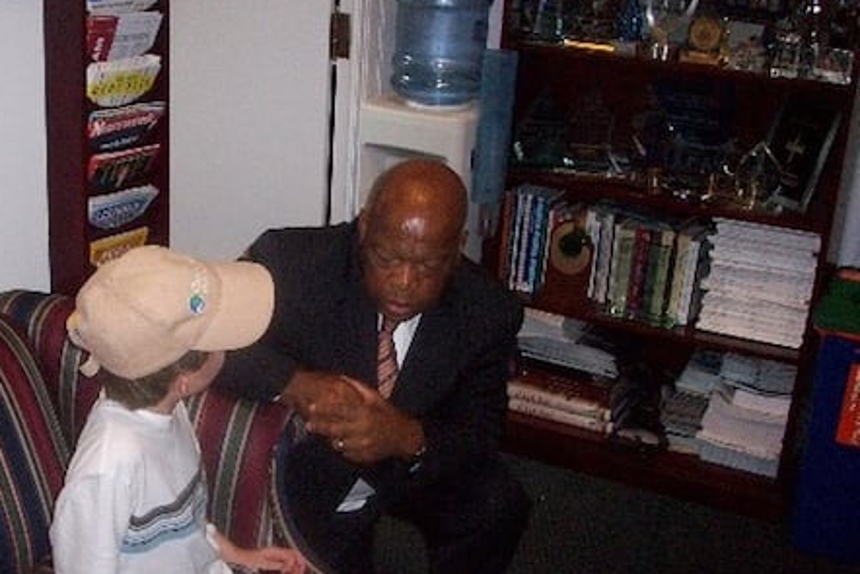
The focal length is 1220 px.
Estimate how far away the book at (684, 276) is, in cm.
338.7
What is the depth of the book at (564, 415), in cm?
362.3
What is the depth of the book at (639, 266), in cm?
345.1
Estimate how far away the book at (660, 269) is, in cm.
342.6
